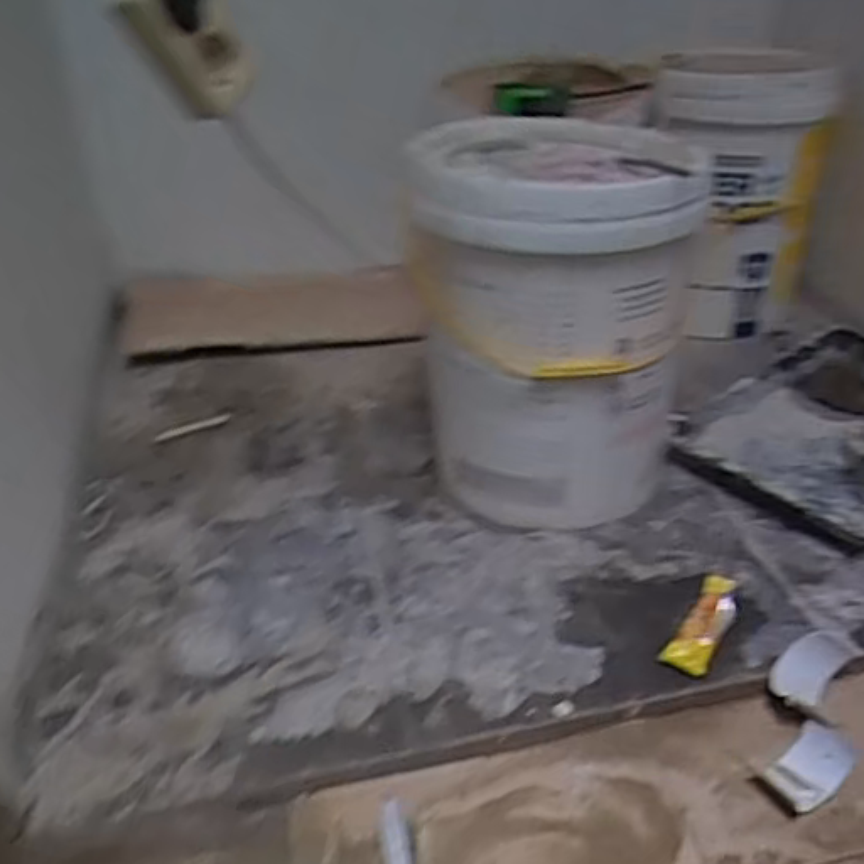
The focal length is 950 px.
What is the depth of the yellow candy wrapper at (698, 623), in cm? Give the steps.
Endpoints: (729, 577), (679, 671)
True span ≈ 10.2 cm
Span in pixels = √((729 - 679)² + (671 - 577)²) = 106 px
Distance from the camera = focal length × true span / span in pixels = 950 × 10.2 / 106 = 91.4 cm
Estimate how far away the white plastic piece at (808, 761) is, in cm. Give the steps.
Endpoints: (841, 735), (783, 800)
True span ≈ 7.3 cm
Span in pixels = √((841 - 783)² + (800 - 735)²) = 87 px
Distance from the camera = focal length × true span / span in pixels = 950 × 7.3 / 87 = 79.7 cm
